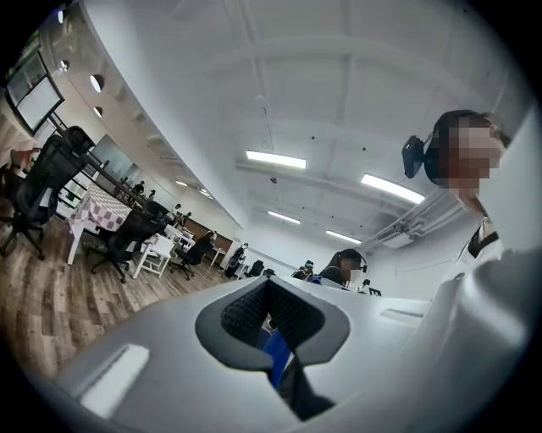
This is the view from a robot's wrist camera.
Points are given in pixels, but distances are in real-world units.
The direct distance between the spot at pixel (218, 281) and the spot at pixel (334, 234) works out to thirteen feet.
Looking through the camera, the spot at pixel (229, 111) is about nine feet away.
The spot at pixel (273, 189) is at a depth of fifteen feet.
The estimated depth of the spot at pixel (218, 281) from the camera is twelve feet.
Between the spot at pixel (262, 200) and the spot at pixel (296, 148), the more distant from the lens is the spot at pixel (262, 200).
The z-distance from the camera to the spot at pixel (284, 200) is sixteen feet.
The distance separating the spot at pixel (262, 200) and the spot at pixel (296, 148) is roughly ten feet.
